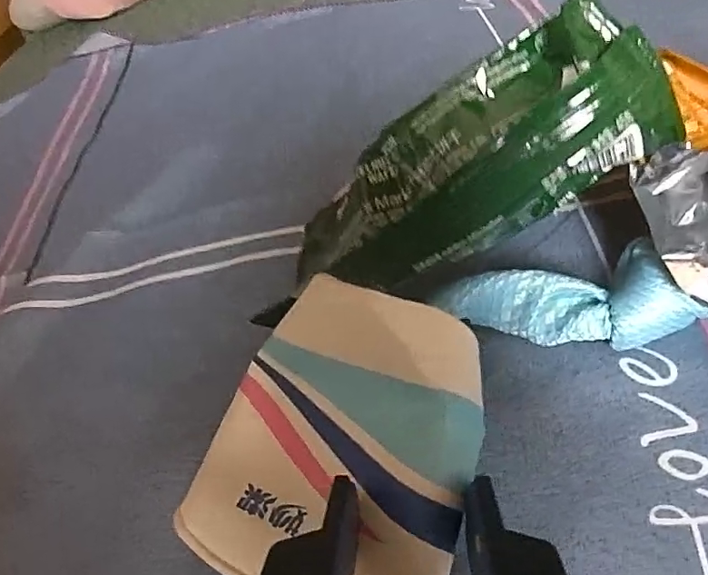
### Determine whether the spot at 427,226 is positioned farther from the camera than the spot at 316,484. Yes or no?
yes

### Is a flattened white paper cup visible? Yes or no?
yes

